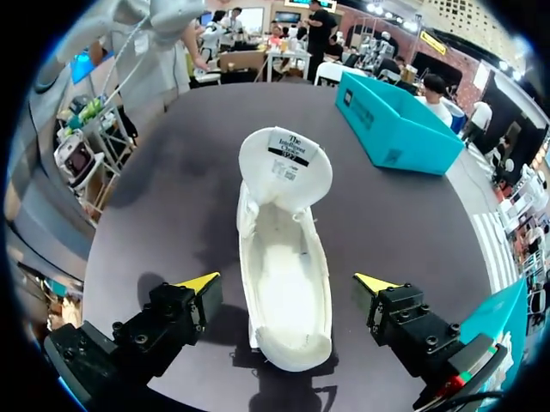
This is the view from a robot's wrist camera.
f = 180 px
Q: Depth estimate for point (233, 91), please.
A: 599 millimetres or so.
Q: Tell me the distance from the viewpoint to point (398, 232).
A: Roughly 291 millimetres from the viewpoint.
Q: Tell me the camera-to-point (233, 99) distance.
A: Roughly 547 millimetres from the viewpoint.
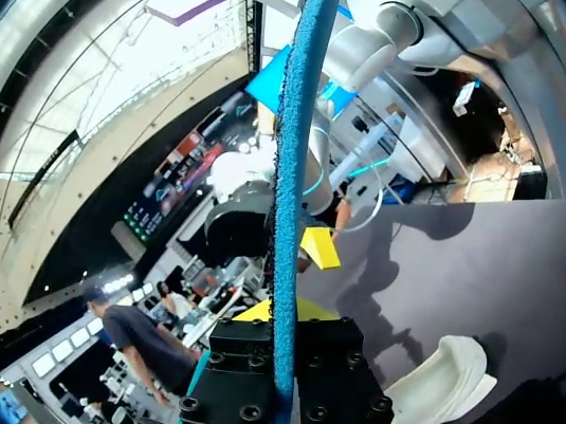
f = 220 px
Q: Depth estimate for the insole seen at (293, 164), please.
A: 56 millimetres or so.
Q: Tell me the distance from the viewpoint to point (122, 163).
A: Roughly 4820 millimetres from the viewpoint.
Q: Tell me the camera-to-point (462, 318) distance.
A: Roughly 243 millimetres from the viewpoint.
